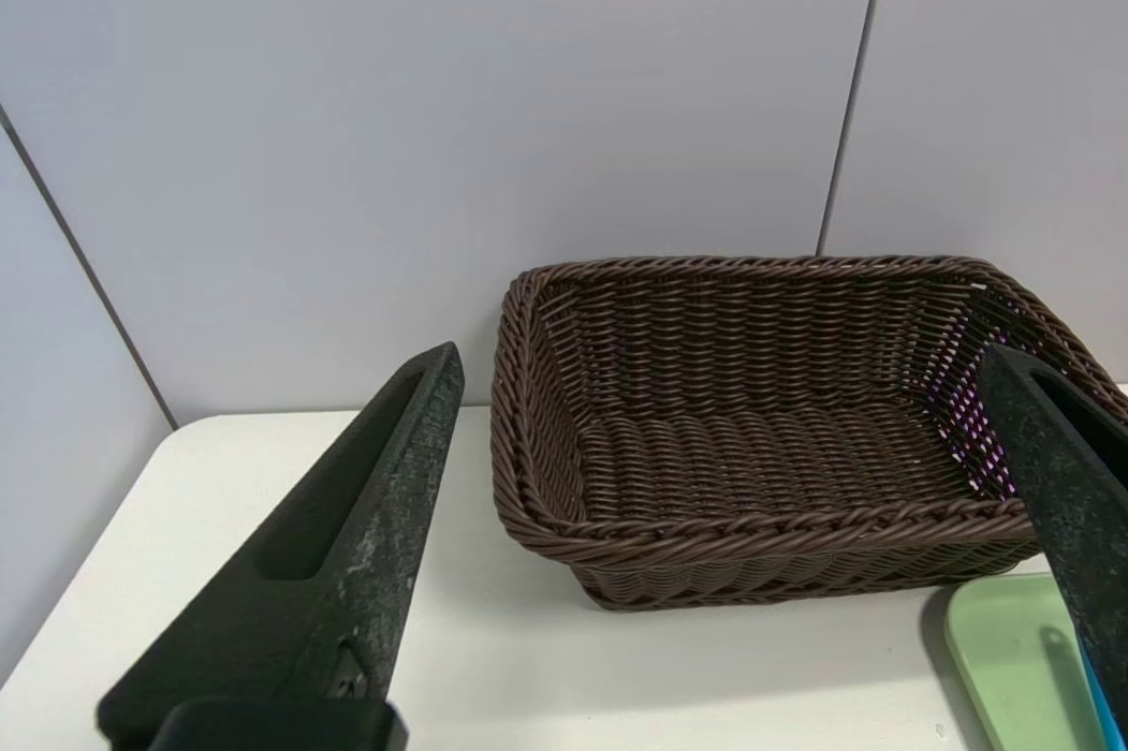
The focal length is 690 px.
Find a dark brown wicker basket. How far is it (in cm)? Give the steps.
Location: (772, 452)
Endpoints: (823, 256), (841, 594)
Apparent span = sqrt((841 - 823)^2 + (594 - 256)^2) = 338 px
Actual span: about 19.1 cm
Depth = focal length * actual span / apparent span = 690 * 19.1 / 338 = 39.0 cm
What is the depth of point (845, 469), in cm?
41.5
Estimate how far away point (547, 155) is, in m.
0.365
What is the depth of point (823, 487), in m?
0.402
